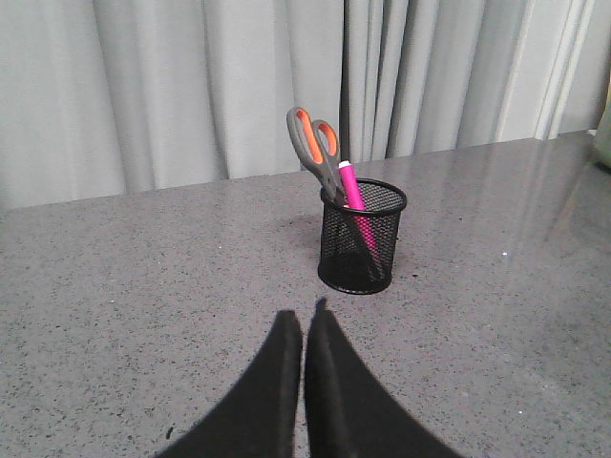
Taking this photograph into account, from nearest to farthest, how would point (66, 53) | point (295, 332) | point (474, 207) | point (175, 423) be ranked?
point (295, 332) < point (175, 423) < point (66, 53) < point (474, 207)

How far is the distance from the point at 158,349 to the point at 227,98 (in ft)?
1.36

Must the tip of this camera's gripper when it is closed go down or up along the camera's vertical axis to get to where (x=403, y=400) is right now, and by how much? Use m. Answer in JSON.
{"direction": "down", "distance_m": 0.113}

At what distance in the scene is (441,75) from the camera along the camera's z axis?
2.963ft

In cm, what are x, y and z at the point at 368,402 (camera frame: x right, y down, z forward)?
(1.0, 3.0, 7.5)

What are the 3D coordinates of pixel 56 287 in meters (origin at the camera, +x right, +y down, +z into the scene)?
(-0.243, 0.076, 0.463)

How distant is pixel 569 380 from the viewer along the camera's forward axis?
39.4 centimetres

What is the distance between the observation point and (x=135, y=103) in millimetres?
646

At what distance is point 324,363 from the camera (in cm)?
8.6

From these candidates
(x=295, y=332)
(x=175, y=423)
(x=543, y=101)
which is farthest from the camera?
(x=543, y=101)

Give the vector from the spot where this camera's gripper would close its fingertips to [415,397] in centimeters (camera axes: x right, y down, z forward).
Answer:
(8.5, 11.2, 25.0)

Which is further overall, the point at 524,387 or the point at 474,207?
the point at 474,207

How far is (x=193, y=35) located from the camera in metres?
0.64

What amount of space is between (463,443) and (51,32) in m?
0.58

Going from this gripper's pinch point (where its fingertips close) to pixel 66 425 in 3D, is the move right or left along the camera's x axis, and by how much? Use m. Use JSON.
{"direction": "left", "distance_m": 0.163}

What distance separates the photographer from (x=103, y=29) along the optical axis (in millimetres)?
594

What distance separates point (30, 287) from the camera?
0.46 metres

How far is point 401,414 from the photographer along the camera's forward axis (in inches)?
2.82

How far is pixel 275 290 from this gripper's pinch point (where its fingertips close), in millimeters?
370

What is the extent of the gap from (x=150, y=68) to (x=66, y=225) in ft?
0.74

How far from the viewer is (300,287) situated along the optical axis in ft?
1.60

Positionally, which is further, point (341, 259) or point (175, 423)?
point (341, 259)

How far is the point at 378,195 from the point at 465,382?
0.20 m

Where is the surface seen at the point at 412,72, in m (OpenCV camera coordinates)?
(0.194, -0.250, 0.857)

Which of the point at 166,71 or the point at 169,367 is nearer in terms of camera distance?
the point at 169,367

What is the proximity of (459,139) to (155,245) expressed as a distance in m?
0.70

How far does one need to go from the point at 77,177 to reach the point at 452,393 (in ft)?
1.71
